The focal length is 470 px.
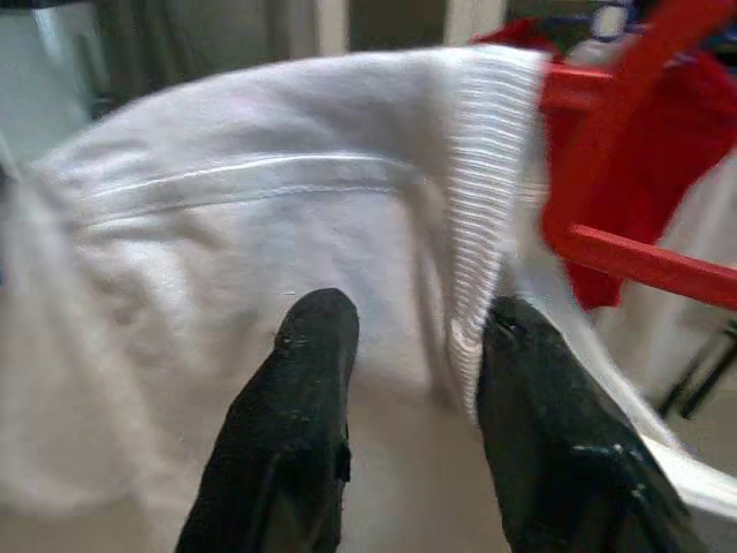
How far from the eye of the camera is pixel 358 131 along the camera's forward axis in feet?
0.38

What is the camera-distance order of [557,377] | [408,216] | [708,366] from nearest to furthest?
[557,377], [408,216], [708,366]

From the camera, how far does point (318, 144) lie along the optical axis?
0.12 meters

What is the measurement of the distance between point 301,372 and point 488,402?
0.03 meters

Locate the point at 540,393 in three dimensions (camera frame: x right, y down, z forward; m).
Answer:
(0.023, 0.016, 0.065)

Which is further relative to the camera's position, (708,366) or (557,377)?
(708,366)

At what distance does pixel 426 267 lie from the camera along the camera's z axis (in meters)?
0.10

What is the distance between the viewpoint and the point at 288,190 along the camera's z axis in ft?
0.37

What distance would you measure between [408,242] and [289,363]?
0.166ft

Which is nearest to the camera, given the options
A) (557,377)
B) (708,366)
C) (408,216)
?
(557,377)

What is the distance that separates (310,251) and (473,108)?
2.06 inches

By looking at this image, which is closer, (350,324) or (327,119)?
(350,324)

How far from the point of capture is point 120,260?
126 millimetres

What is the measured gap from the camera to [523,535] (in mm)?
67

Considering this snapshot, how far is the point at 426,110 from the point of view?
0.10 meters

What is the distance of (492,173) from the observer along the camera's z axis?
85 mm

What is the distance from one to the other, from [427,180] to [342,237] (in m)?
0.02

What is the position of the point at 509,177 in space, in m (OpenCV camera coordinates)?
(0.025, -0.019, 0.086)

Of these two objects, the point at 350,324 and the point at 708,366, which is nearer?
the point at 350,324

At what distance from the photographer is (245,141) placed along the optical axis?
0.389ft

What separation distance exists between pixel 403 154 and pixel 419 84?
1.9cm

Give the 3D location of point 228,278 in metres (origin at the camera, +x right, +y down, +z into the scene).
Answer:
(-0.038, 0.000, 0.120)

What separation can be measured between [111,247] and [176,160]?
31 mm
